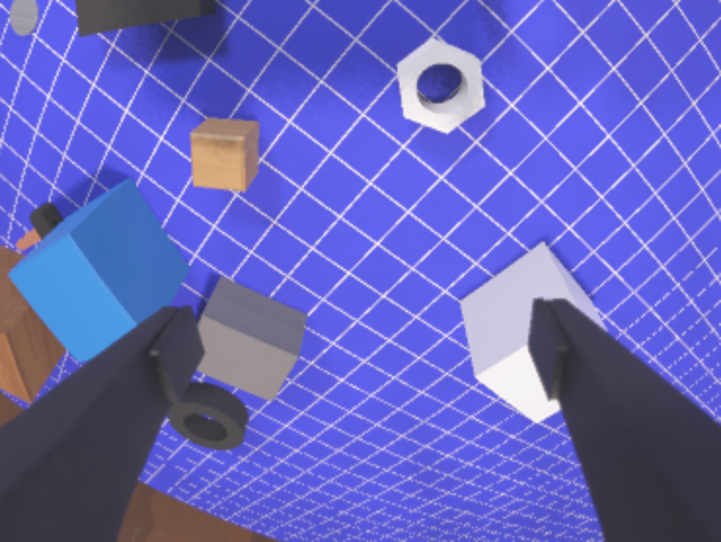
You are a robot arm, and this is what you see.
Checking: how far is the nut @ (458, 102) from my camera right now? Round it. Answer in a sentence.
It's roughly 17 cm from the lens.
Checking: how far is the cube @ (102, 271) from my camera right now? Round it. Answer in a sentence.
It's roughly 18 cm from the lens.
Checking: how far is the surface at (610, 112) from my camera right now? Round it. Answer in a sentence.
It's roughly 18 cm from the lens.
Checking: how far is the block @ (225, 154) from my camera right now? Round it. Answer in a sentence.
It's roughly 18 cm from the lens.
